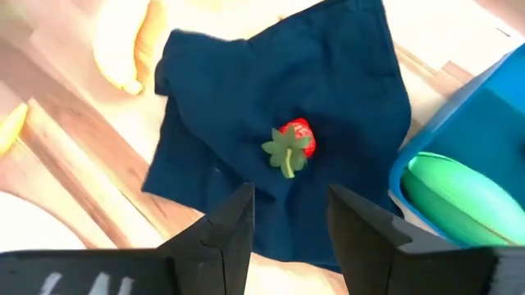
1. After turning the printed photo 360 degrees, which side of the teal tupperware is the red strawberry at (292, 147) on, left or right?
left
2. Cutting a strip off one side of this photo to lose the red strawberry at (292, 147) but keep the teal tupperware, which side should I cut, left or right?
left
